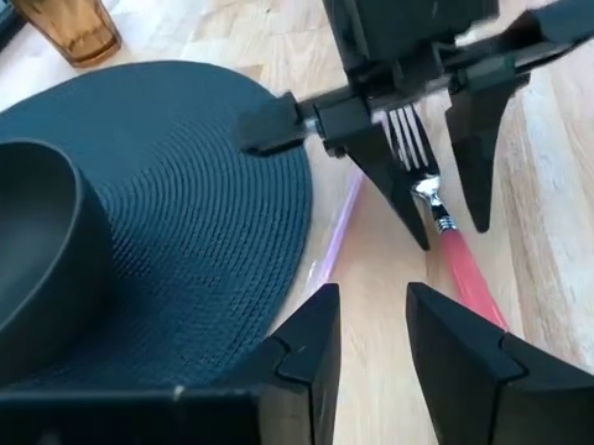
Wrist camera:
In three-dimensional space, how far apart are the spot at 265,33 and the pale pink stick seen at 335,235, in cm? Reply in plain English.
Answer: approx 25.0 cm
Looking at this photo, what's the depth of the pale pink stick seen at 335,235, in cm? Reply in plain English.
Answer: Estimated at 25.3 cm.
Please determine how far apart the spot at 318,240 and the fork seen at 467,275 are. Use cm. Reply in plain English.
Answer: roughly 9.1 cm
